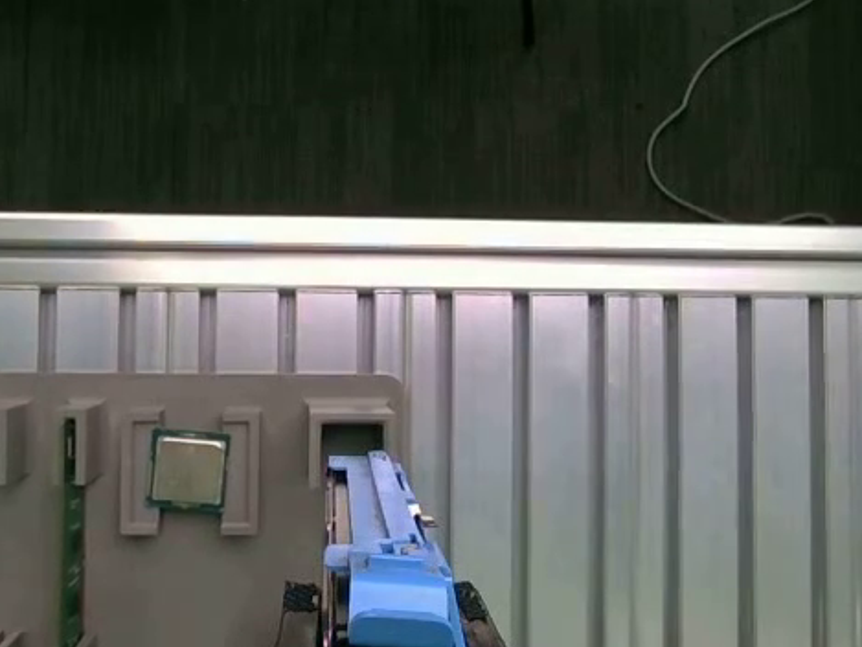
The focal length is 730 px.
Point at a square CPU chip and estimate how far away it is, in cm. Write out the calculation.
Location: (188, 460)
Edges: (185, 507), (191, 432)
Span in the image = sqrt((191 - 185)^2 + (507 - 432)^2) = 75 px
True span ≈ 3.5 cm
Distance from the camera = focal length * true span / span in the image = 730 * 3.5 / 75 = 34.1 cm
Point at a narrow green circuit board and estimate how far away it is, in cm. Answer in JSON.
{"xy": [74, 495], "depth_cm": 33.5}
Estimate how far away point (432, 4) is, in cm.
122.5
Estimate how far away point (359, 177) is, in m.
1.206
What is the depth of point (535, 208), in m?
1.219
